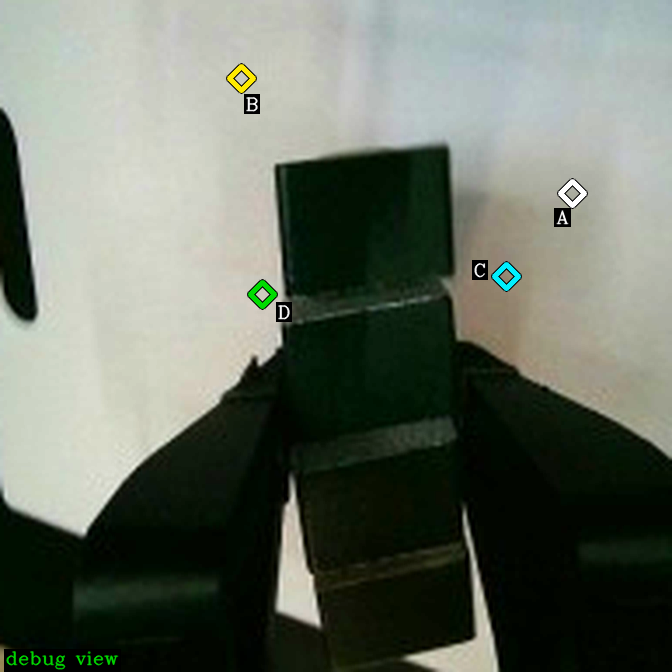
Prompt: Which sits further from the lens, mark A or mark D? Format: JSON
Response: {"estimate": "mark D"}

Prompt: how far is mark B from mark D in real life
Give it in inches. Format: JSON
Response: {"estimate_in": 2.6}

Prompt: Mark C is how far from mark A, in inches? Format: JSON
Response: {"estimate_in": 1.2}

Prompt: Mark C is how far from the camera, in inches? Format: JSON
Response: {"estimate_in": 7.8}

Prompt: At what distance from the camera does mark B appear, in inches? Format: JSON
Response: {"estimate_in": 8.1}

